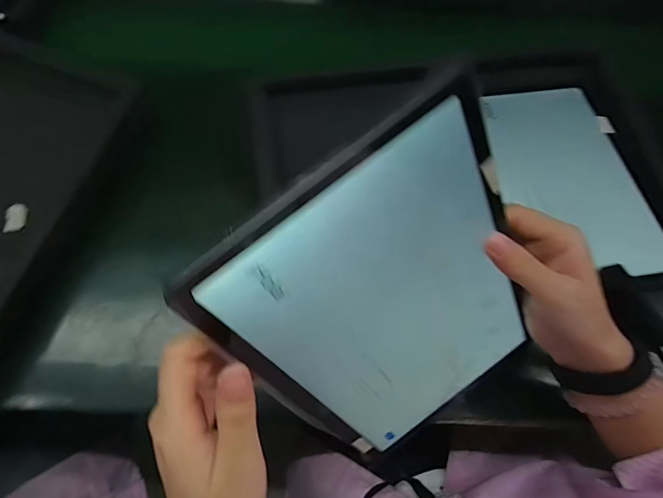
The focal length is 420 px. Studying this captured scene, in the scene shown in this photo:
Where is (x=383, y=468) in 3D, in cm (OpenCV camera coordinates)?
(6.0, 25.3, 49.0)

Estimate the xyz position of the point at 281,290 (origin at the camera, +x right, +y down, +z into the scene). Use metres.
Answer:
(-0.024, 0.020, 0.206)

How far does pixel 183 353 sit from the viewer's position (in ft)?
0.67

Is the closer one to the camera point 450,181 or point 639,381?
point 450,181

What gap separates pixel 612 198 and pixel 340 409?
39.7 centimetres

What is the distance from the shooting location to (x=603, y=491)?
316 mm

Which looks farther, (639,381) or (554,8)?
(554,8)

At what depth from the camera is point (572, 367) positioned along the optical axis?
301 mm

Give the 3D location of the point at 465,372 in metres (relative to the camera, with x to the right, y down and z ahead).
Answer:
(0.104, 0.096, 0.332)

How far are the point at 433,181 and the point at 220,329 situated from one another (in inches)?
5.16

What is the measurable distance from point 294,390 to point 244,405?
0.06m

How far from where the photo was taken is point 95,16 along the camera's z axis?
20.63 inches

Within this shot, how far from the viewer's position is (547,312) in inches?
10.34

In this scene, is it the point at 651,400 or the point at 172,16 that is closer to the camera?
the point at 651,400

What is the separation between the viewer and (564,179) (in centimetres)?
54.2

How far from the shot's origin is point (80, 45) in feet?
1.67

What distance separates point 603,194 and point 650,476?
0.30 metres

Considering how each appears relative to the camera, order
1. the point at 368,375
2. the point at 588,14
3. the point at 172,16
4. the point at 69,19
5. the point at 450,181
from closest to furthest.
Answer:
the point at 450,181 < the point at 368,375 < the point at 69,19 < the point at 172,16 < the point at 588,14

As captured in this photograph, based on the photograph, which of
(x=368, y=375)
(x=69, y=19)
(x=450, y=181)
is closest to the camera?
(x=450, y=181)

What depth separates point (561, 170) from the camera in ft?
1.78

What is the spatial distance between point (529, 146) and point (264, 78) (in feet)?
1.22

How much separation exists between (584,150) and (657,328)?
25.5cm

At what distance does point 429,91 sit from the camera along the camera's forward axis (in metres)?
0.18
